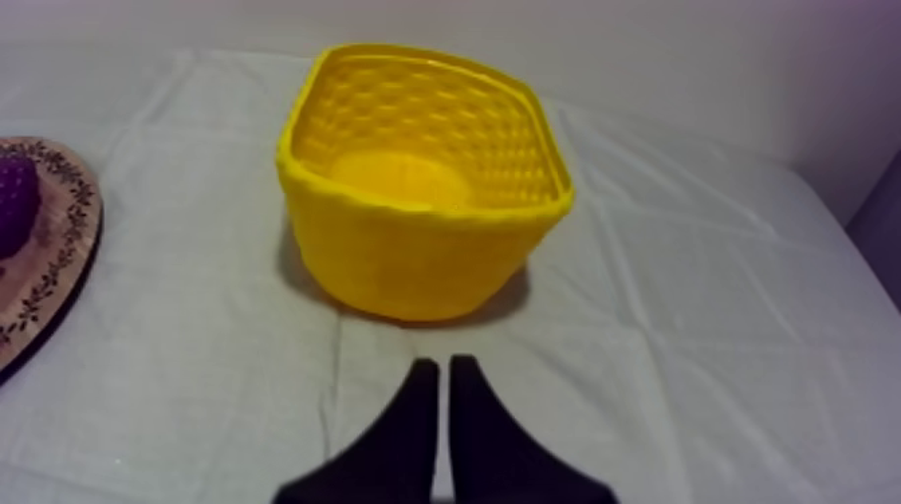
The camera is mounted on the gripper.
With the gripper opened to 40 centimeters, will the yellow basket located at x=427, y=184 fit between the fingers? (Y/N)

Y

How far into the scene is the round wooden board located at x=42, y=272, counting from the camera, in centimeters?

27.3

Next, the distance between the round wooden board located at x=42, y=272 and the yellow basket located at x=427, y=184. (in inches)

12.8

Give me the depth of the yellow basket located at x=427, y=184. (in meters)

0.454

